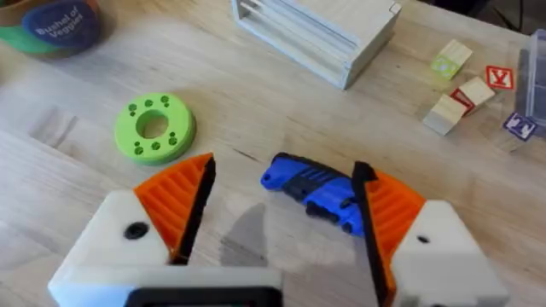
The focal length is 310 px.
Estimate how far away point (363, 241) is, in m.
0.324
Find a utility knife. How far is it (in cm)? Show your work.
Pixel: (314, 193)
Edge pixels: (308, 214), (330, 167)
Size in the image = sqrt((330 - 308)^2 + (214 - 167)^2) = 52 px
Physical size ≈ 5.3 cm
Depth = focal length * physical size / size in the image = 310 * 5.3 / 52 = 31.6 cm
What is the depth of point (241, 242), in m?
0.326
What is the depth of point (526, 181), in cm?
34.5
